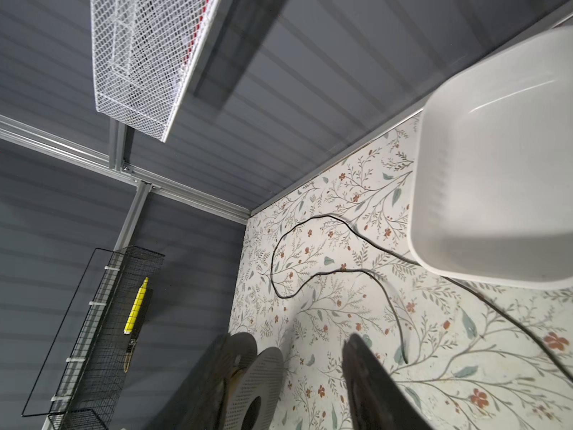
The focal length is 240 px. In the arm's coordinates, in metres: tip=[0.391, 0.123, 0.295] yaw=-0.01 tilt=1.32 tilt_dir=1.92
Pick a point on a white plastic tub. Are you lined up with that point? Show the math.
White plastic tub: pixel (520, 218)
Spot straight below the gripper: (525, 382)
Error right in the picture ≈ 0.067 m (as if seen from straight overhead; perspective puts the point's pixel left of the landing spot)
Error up in the picture ≈ 0.136 m
Picture right, in the arm's axes = (cos(yaw), sin(yaw)) = (cos(-0.01), sin(-0.01)) = (1.000, -0.010)
Picture up, in the arm's axes = (-sin(yaw), cos(yaw)) = (0.010, 1.000)
Move = error right × picture right + error up × picture up = 0.067 × (1.000, -0.010) + 0.136 × (0.010, 1.000) = (0.068, 0.135) m
Goal = tip + move = (0.391, 0.123) + (0.068, 0.135) = (0.459, 0.258) m
Distance to move = √(0.068² + 0.135²) = 0.151 m
Lined up (within 0.02 m)? 0.151 ≥ 0.02, so no
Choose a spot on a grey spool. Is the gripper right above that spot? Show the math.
Grey spool: pixel (259, 384)
Spot straight below the gripper: (525, 382)
Error right in the picture ≈ -0.313 m
Error up in the picture ≈ 0.013 m
Picture right, in the arm's axes = (cos(yaw), sin(yaw)) = (cos(-0.01), sin(-0.01)) = (1.000, -0.010)
Picture up, in the arm's axes = (-sin(yaw), cos(yaw)) = (0.010, 1.000)
Move = error right × picture right + error up × picture up = -0.313 × (1.000, -0.010) + 0.013 × (0.010, 1.000) = (-0.313, 0.016) m
Goal = tip + move = (0.391, 0.123) + (-0.313, 0.016) = (0.078, 0.139) m
Distance to move = √((-0.313)² + 0.016²) = 0.313 m
Lined up (within 0.02 m)? 0.313 ≥ 0.02, so no
